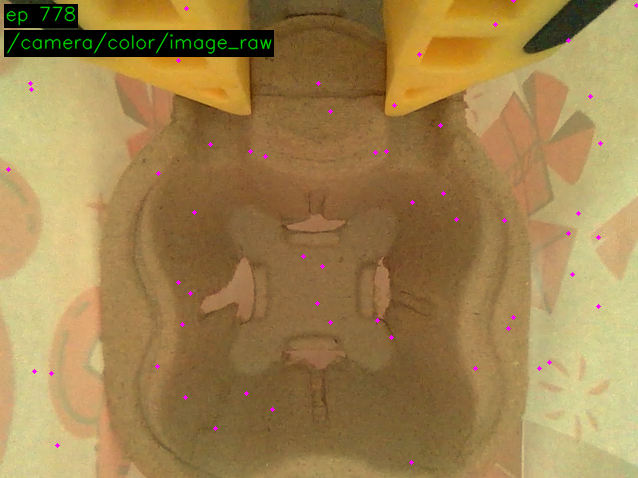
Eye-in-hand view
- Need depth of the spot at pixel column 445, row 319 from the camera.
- Around 10.5 cm.
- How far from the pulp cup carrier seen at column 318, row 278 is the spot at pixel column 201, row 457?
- Around 6.2 cm.
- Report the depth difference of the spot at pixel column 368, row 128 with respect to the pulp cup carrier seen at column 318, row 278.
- Around -4.0 cm.
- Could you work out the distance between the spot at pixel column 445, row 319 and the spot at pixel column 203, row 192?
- Around 7.3 cm.
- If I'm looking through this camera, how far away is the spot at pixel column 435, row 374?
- Around 11.2 cm.
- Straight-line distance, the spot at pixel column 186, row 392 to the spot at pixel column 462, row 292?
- Around 7.6 cm.
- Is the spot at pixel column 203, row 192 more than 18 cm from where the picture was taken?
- No.
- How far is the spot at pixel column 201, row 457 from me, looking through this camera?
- Around 9.7 cm.
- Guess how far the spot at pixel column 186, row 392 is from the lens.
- Around 10.2 cm.
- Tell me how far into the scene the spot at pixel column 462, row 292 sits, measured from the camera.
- Around 10.0 cm.
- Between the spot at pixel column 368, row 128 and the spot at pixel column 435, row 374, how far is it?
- Around 7.2 cm.
